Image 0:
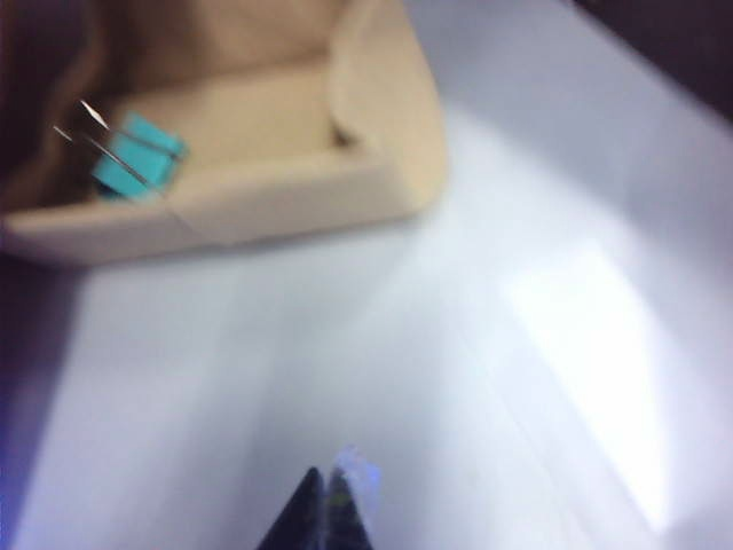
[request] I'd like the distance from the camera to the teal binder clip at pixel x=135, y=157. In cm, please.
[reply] Approximately 21.5 cm
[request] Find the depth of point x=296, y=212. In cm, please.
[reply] Approximately 16.6 cm
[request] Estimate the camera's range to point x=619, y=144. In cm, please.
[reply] Approximately 19.0 cm
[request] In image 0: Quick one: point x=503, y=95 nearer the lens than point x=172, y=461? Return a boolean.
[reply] False
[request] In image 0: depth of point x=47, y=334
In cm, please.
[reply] Approximately 19.1 cm
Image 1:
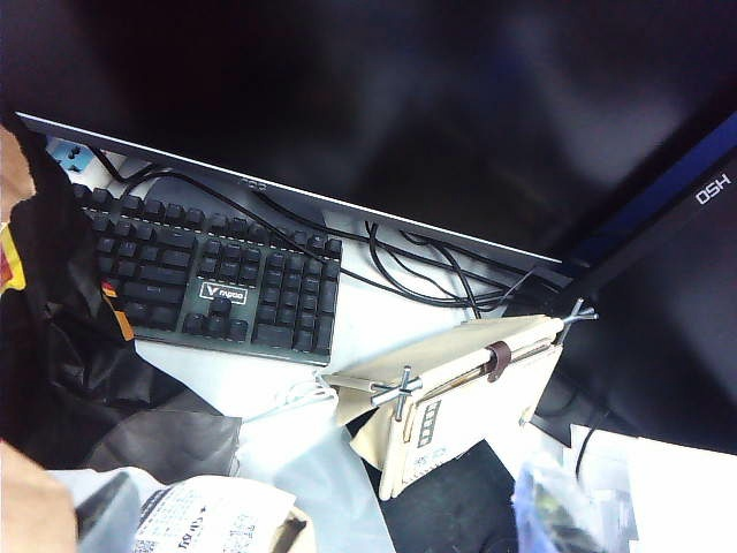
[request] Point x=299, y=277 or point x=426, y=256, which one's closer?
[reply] Point x=299, y=277
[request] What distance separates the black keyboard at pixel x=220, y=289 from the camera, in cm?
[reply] Approximately 50.8 cm
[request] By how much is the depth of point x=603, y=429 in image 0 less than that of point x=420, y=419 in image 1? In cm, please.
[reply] 28.9 cm
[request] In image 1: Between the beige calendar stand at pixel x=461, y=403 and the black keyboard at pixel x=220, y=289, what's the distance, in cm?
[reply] Approximately 25.0 cm
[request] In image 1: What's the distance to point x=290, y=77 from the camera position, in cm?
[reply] Approximately 36.5 cm
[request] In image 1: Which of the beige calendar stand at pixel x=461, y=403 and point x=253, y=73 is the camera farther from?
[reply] The beige calendar stand at pixel x=461, y=403
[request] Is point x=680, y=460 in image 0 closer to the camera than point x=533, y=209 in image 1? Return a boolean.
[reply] True
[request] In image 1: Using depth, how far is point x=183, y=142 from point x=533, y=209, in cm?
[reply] Approximately 30.2 cm
